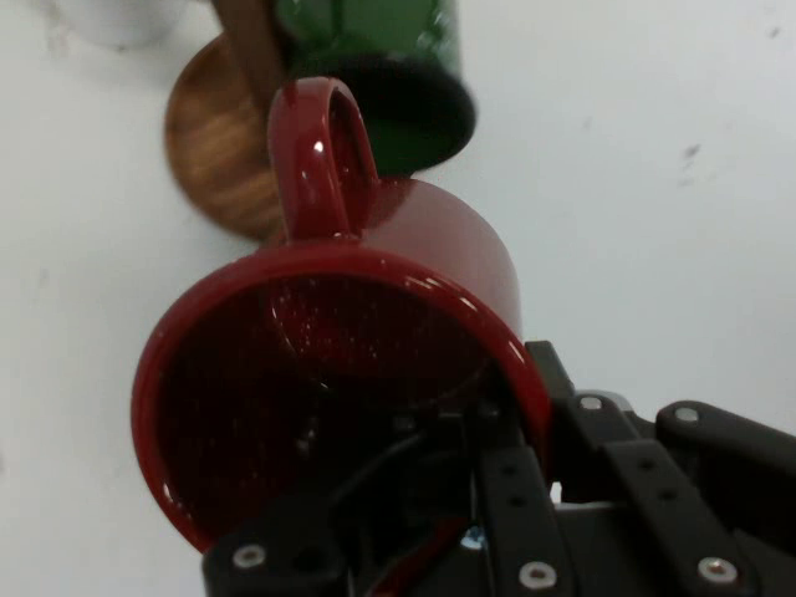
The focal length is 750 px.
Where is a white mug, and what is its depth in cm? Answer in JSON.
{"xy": [126, 24], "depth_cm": 42.7}
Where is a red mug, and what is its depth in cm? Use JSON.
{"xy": [382, 307], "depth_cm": 22.4}
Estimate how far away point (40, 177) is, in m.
0.429
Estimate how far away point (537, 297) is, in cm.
42.2
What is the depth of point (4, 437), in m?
0.394
